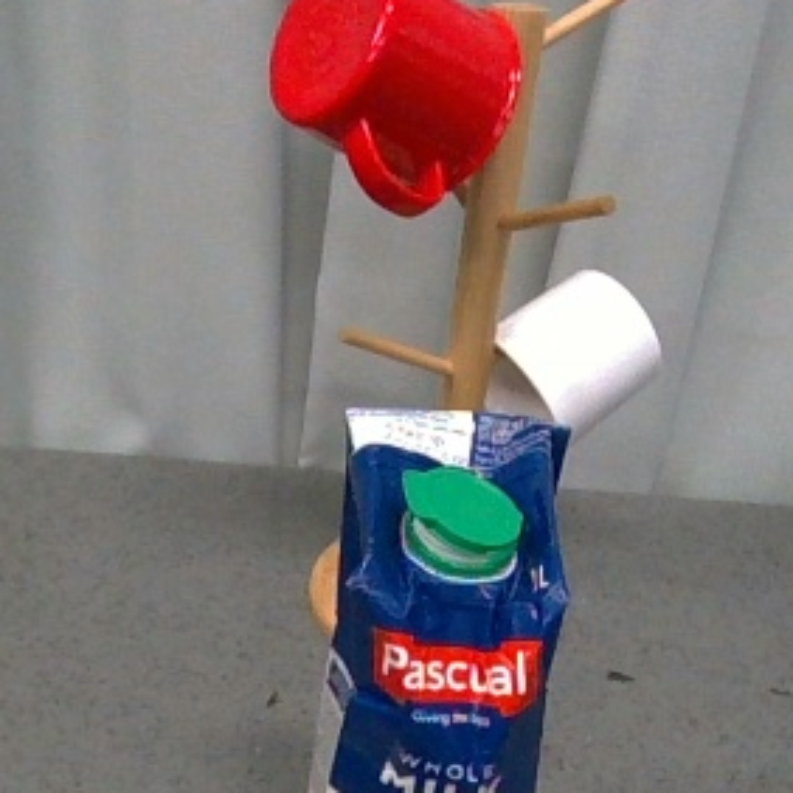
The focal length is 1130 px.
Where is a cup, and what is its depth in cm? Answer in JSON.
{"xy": [577, 350], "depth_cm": 51.0}
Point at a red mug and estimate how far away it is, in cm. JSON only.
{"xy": [400, 74], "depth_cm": 39.8}
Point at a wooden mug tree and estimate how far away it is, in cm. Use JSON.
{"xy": [490, 195], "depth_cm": 46.6}
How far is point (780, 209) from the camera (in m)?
0.619
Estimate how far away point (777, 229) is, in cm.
62.5
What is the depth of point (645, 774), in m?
0.503
